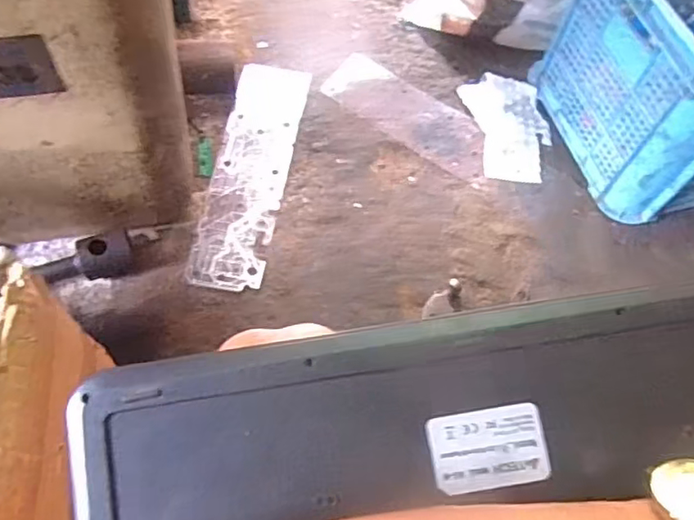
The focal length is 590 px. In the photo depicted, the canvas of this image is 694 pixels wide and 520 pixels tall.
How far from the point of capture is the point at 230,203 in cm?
89.3

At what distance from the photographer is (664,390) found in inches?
12.52

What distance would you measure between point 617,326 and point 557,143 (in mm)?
746

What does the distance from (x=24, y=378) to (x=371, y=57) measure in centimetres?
80.1

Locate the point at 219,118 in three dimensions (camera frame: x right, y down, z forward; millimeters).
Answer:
(-206, -229, 948)

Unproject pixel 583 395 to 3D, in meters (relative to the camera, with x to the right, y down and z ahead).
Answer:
(0.125, 0.072, 0.315)

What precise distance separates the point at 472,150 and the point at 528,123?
0.373 ft

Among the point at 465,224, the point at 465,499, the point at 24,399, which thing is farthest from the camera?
the point at 465,224

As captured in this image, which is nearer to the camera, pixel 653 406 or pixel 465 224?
pixel 653 406

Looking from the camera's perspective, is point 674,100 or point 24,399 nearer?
point 24,399

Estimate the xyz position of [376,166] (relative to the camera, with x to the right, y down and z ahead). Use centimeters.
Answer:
(4.8, -15.2, 95.2)

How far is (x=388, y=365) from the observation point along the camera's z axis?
0.313 m

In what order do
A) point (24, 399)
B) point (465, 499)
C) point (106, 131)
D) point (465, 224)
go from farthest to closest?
1. point (465, 224)
2. point (106, 131)
3. point (24, 399)
4. point (465, 499)

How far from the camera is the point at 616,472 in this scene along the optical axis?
0.308 meters

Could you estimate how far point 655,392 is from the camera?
0.317 m

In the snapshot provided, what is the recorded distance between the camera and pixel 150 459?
30.2cm

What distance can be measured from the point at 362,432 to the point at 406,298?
1.830 feet

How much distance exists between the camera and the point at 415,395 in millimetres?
311

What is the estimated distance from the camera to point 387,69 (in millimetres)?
1018

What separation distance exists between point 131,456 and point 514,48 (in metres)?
0.967

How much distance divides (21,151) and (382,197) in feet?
1.666

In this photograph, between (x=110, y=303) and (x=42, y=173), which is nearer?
(x=42, y=173)

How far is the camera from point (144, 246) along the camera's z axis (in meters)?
0.848
